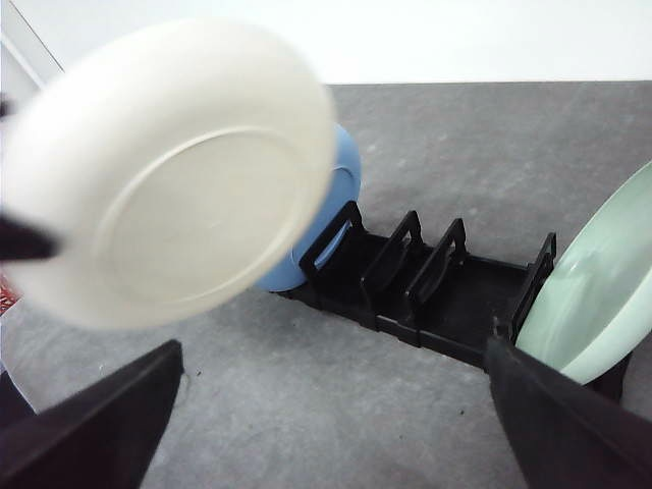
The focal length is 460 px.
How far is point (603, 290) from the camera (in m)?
0.383
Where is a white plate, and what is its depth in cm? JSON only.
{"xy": [175, 157], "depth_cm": 25.0}
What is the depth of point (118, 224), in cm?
25.0
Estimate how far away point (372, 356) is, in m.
0.467
